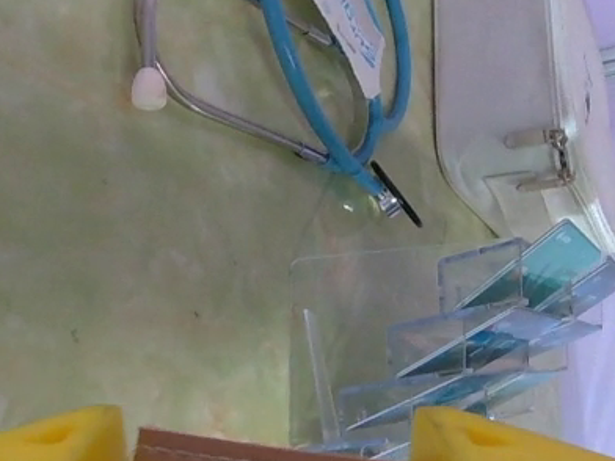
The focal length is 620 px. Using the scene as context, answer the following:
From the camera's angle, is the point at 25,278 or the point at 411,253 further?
the point at 411,253

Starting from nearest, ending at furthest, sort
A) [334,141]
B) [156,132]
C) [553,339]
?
[156,132]
[334,141]
[553,339]

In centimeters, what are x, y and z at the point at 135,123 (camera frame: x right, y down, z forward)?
(-5.8, -3.6, 20.4)

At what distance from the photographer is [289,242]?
0.912 ft

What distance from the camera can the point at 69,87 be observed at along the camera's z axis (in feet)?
0.595

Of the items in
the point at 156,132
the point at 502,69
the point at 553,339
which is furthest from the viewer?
the point at 502,69

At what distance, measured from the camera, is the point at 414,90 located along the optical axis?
1.451 ft

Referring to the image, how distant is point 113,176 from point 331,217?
0.472 feet

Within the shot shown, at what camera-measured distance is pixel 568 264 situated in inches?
10.89

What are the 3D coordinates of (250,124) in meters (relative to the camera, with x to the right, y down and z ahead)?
(-0.024, -0.044, 0.254)

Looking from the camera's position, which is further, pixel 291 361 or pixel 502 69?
pixel 502 69

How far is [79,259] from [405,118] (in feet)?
0.949

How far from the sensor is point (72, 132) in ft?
0.593

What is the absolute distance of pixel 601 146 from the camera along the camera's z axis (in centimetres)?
56.5

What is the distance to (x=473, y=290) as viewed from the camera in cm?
23.9

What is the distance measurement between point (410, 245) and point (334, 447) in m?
0.175

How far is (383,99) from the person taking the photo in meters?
0.391

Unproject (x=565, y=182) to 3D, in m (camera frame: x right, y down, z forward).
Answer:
(0.178, -0.034, 0.438)

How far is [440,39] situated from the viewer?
48.1 centimetres

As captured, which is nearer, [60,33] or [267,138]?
[60,33]

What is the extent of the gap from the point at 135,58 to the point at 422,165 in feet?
0.885

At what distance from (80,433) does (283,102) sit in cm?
22.7

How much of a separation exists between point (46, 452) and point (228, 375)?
16.3cm
